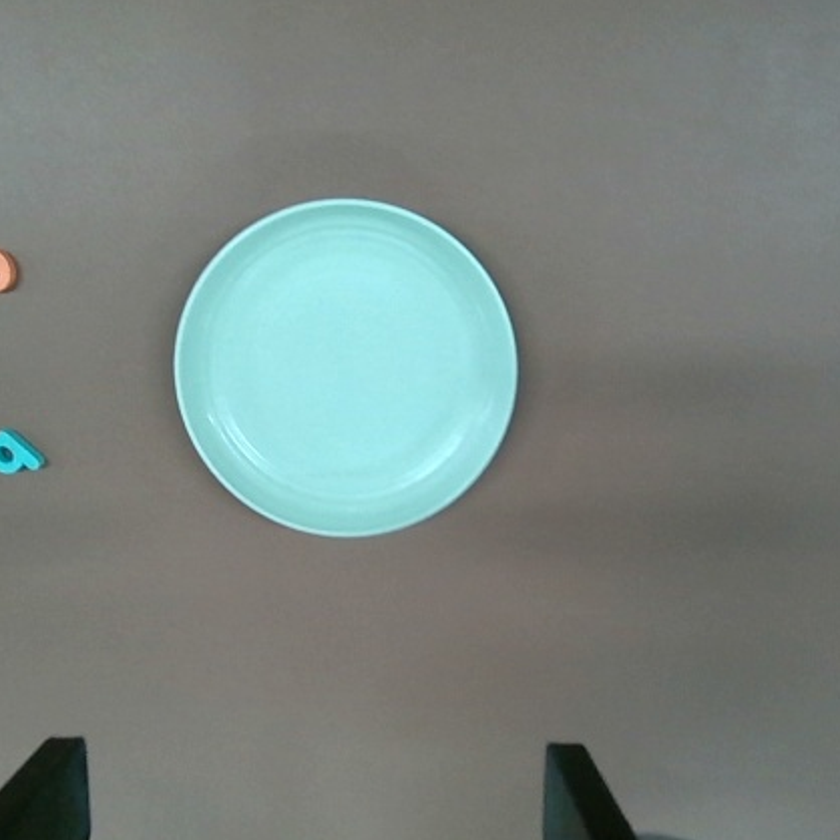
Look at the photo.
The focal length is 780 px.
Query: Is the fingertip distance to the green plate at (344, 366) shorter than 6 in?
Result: no
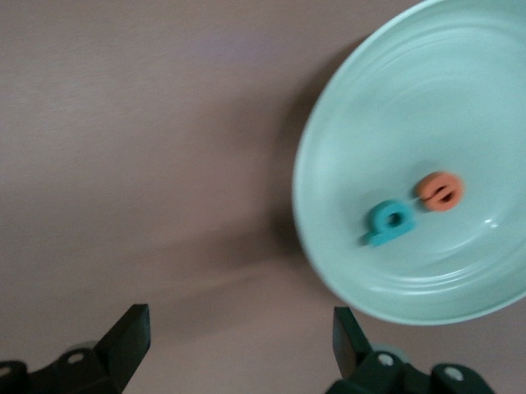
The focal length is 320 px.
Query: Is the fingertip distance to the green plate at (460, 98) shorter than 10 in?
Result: yes
